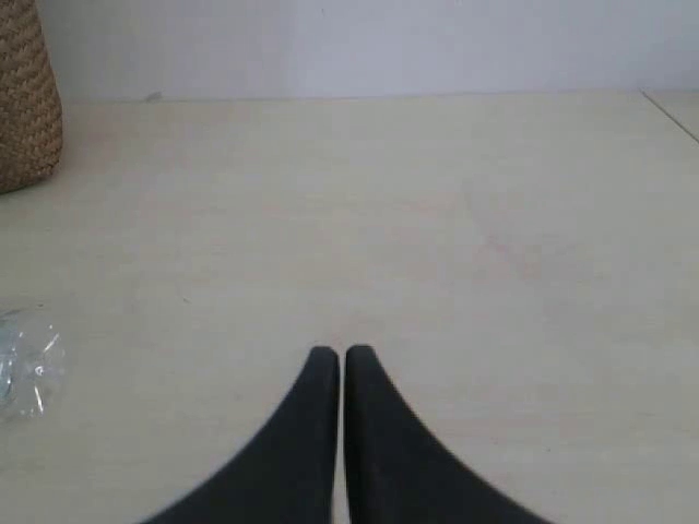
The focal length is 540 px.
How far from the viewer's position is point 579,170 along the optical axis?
1.664ft

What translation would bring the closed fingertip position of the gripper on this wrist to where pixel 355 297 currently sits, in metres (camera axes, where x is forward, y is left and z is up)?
(0.256, -0.006, -0.009)

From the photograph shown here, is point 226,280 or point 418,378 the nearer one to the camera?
point 418,378

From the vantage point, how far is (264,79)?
0.637 metres

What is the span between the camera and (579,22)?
0.602m

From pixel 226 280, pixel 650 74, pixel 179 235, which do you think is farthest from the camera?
pixel 650 74

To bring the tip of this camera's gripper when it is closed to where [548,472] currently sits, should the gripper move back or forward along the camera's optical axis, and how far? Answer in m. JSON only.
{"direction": "forward", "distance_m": 0.152}

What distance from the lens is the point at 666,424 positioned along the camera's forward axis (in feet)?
0.958

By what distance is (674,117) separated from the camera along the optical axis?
1.954 ft

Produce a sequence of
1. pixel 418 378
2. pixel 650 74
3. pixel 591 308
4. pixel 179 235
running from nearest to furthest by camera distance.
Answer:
1. pixel 418 378
2. pixel 591 308
3. pixel 179 235
4. pixel 650 74

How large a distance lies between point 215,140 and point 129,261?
20.5 centimetres

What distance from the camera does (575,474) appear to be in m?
0.271

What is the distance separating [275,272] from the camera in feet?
1.313

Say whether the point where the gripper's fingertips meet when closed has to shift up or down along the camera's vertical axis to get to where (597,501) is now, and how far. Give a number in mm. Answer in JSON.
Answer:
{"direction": "down", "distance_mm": 94}

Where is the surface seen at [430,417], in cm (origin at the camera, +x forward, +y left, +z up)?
(29.9, -4.6, -9.9)

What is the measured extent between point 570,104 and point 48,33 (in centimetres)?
59.1

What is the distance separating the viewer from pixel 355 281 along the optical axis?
390 mm

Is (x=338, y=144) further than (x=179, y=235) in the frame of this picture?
Yes

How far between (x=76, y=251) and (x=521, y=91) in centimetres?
51.4

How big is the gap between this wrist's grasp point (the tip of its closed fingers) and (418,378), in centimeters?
21.1

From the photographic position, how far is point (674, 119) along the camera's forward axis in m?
0.591

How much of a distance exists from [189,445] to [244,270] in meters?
0.143

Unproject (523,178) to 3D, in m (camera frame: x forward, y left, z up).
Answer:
(0.498, -0.163, 0.056)

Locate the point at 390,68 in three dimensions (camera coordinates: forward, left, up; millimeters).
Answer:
(630, -50, 199)

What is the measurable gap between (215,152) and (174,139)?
6.1cm

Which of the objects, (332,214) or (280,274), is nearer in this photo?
(280,274)

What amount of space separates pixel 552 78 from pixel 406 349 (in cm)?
45.1
